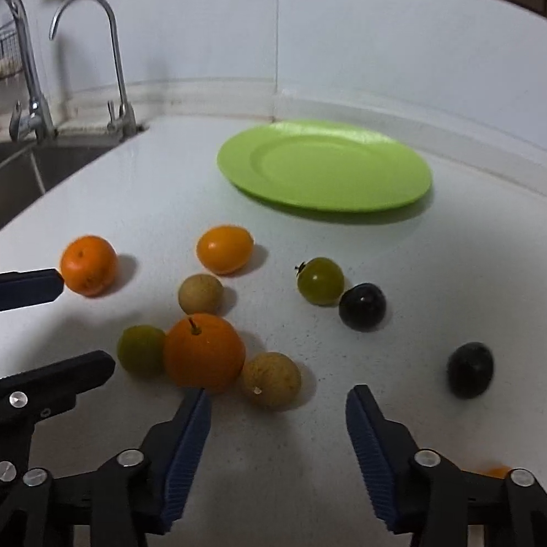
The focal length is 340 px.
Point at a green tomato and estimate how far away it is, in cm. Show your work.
Pixel: (320, 277)
Opposite edges: (320, 257), (320, 305)
Span in the image = 305 - 257 = 48 px
Actual span ≈ 2.8 cm
Distance = focal length * actual span / span in the image = 340 * 2.8 / 48 = 19.8 cm
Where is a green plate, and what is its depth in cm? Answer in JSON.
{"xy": [302, 162], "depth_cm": 33.8}
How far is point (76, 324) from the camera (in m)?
0.194
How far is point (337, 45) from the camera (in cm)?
34.8
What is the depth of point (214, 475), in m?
0.139
